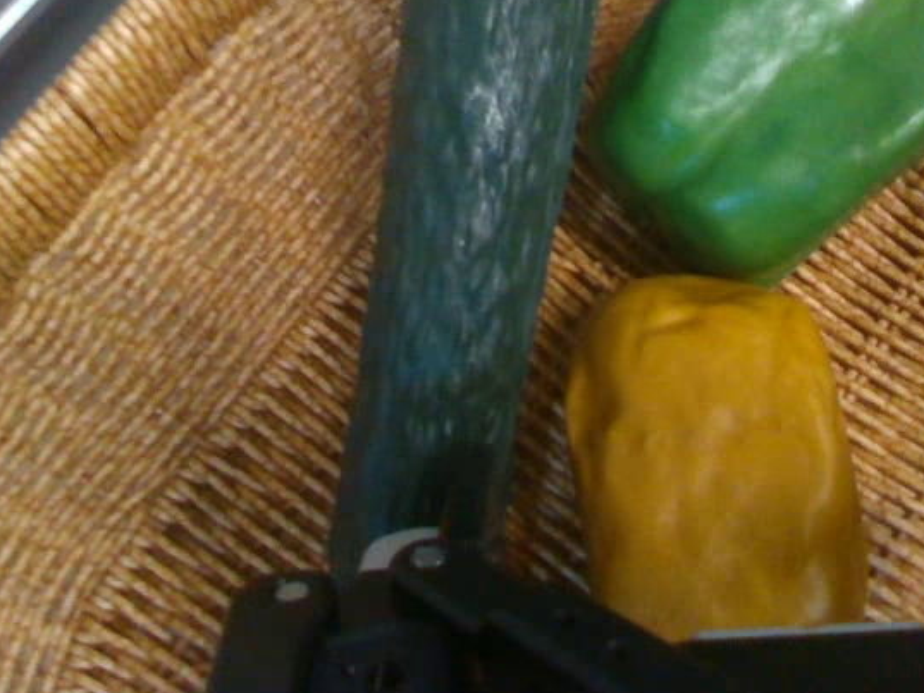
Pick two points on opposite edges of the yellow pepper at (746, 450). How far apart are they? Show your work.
True size ≈ 5.1 cm
Edges: (575, 478), (845, 435)
Size in pixels = √((845 - 575)² + (478 - 435)²) = 273 px
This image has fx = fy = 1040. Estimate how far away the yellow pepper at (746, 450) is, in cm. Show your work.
Depth = focal length · true size / size in pixels = 1040 · 5.1 / 273 = 19.4 cm
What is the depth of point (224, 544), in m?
0.243
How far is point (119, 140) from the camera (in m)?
0.218
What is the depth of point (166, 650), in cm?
23.7
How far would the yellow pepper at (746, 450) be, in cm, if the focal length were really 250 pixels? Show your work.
Depth = focal length · true size / size in pixels = 250 · 5.1 / 273 = 4.7 cm
